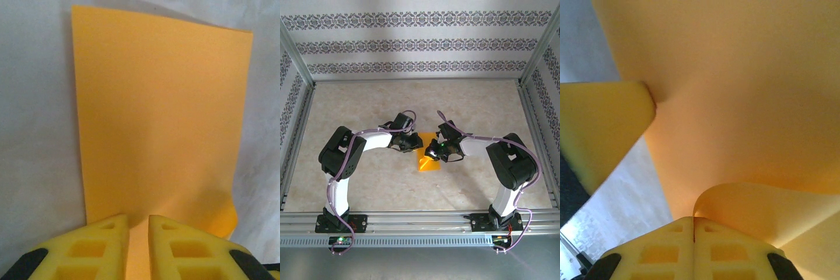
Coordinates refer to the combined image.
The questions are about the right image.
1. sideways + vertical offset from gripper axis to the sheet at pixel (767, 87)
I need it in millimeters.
20 mm to the right; 58 mm up.
